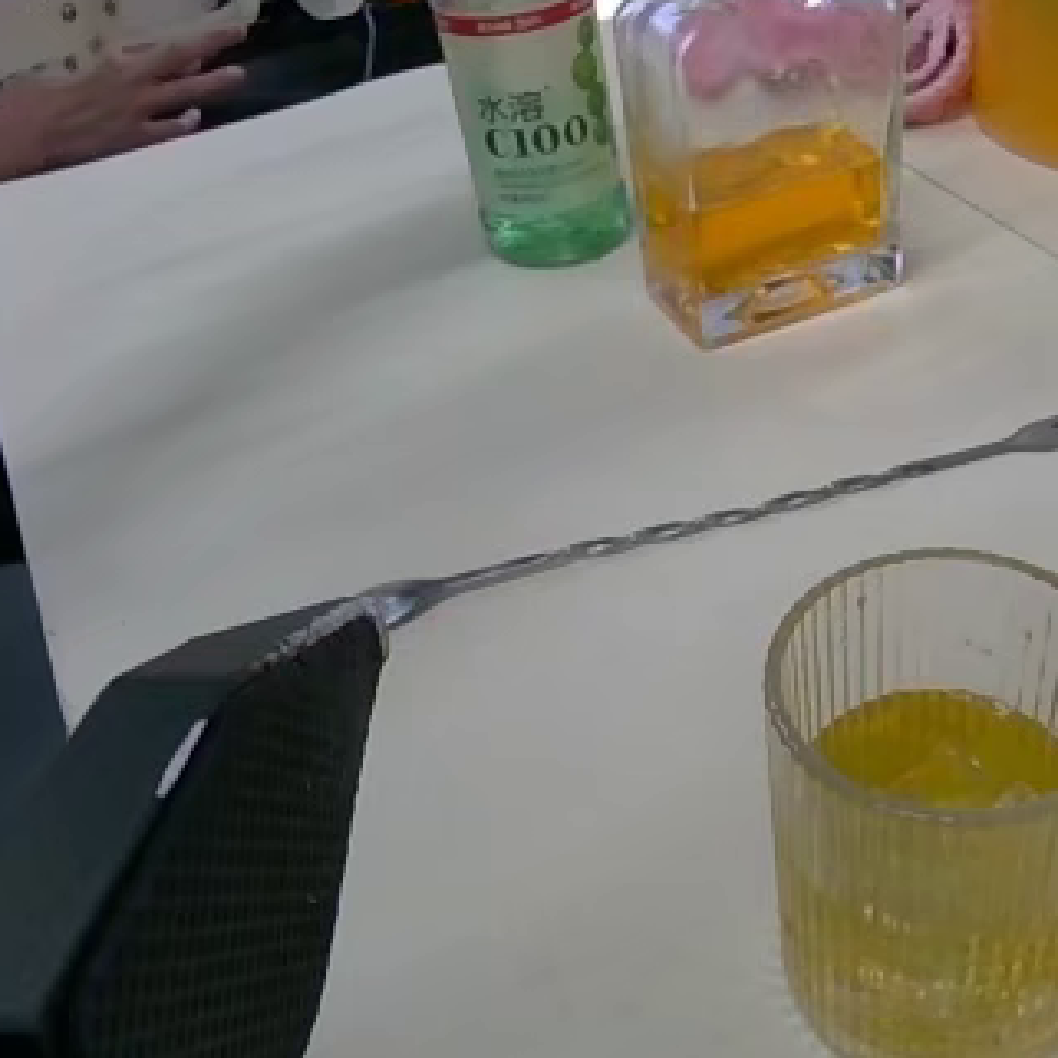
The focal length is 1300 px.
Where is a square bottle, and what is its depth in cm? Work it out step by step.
Location: (766, 133)
Edge pixels: (627, 140), (902, 104)
Size in pixels = √((902 − 627)² + (140 − 104)²) = 277 px
Actual size ≈ 10.0 cm
Distance from the camera = focal length × actual size ÷ size in pixels = 1300 × 10.0 ÷ 277 = 46.9 cm
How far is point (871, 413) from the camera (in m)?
0.452
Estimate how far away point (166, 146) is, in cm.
65.9
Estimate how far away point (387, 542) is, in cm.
41.5
